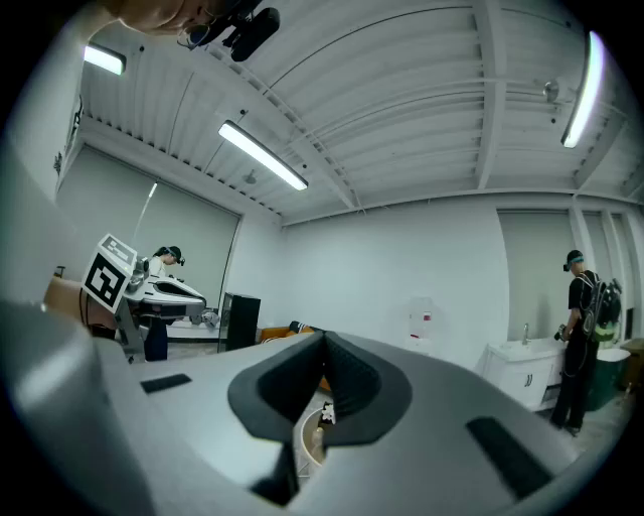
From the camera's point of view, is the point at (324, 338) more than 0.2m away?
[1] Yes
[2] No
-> [2]
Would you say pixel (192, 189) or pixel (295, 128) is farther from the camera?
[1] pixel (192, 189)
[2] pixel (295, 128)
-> [1]
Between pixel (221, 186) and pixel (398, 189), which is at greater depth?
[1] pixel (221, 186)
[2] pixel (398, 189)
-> [1]
